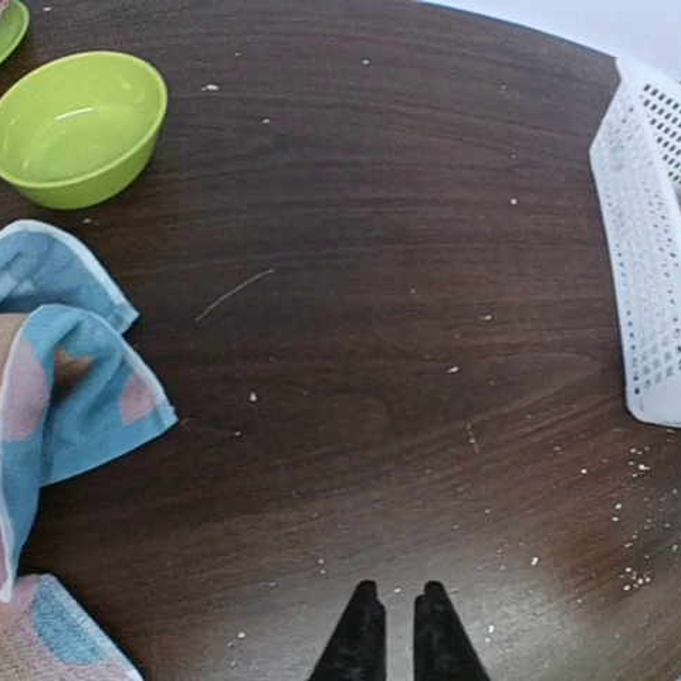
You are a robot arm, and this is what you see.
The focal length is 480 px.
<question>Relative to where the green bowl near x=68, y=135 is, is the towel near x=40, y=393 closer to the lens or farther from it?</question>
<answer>closer</answer>
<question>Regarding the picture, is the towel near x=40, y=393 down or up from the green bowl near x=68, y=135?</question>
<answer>down</answer>
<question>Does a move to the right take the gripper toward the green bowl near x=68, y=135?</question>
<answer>no</answer>
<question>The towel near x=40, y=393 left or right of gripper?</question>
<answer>left</answer>
